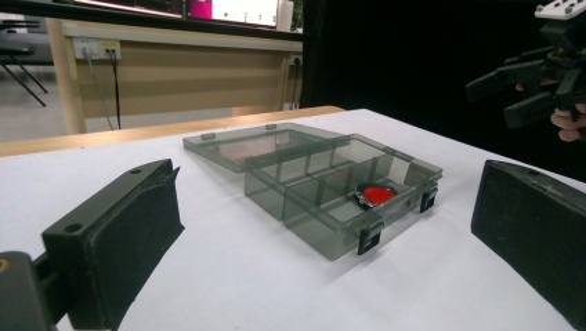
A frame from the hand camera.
Report the depth value at the surface at x=354, y=64.
A) 543 mm
B) 1153 mm
B) 1153 mm
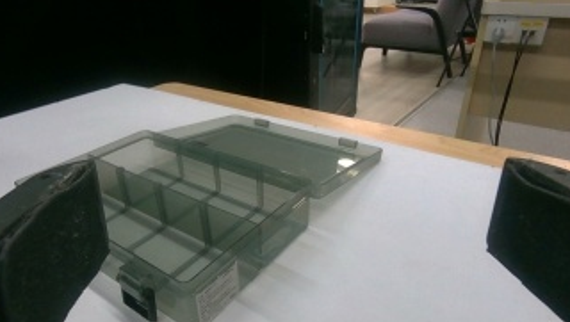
Report the depth value at the surface at x=328, y=6.
A) 780 mm
B) 3462 mm
C) 1643 mm
D) 370 mm
C) 1643 mm
